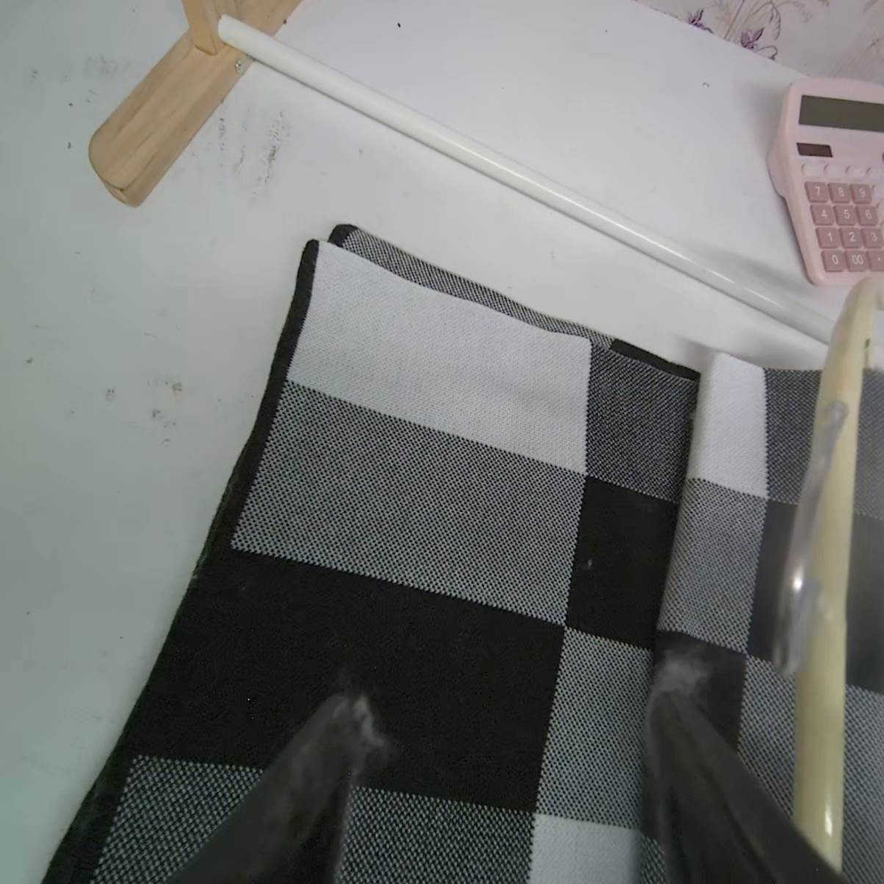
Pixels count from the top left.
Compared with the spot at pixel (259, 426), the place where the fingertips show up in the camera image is lower.
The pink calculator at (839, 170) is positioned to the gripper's right.
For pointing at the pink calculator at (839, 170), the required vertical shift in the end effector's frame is up.
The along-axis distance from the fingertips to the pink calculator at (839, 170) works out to 36.1 cm.
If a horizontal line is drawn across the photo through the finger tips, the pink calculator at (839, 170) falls above it.
